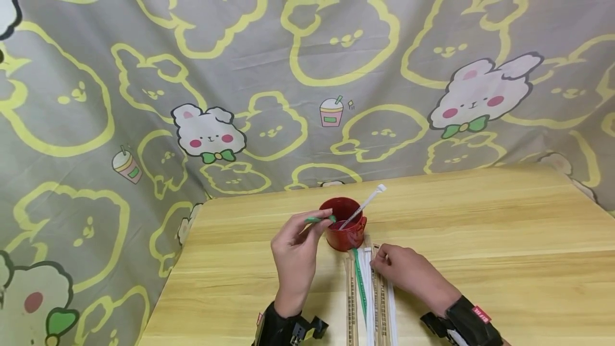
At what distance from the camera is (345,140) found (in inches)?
22.25

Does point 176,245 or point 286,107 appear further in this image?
point 176,245

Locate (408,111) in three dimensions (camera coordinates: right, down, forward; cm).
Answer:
(23.7, -15.1, 50.3)

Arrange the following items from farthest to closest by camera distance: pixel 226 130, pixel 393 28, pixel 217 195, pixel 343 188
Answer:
pixel 217 195
pixel 343 188
pixel 226 130
pixel 393 28

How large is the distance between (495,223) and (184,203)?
30.91 inches

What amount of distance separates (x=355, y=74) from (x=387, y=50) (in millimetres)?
70

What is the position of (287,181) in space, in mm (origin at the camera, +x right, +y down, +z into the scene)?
(-43, 30, 682)

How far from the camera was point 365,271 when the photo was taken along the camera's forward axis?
47.9 centimetres

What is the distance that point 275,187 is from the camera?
0.706 metres

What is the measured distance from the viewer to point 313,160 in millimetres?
628

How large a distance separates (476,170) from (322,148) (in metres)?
0.424

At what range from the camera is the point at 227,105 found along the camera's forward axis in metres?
0.497

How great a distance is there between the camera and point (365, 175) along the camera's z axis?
2.164ft

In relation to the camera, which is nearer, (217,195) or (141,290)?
(141,290)

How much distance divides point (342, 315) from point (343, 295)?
0.037 meters

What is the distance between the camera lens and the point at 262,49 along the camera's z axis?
429 mm

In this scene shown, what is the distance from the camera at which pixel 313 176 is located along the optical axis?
2.192 feet

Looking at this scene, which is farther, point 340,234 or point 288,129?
point 288,129

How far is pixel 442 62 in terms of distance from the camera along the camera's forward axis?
0.435 m

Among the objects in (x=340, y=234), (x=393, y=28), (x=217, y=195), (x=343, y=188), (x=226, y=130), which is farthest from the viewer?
(x=217, y=195)

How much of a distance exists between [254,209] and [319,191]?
20.4 cm

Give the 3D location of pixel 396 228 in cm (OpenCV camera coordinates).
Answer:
(22.8, 15.0, 54.4)

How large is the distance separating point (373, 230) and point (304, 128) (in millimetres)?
326
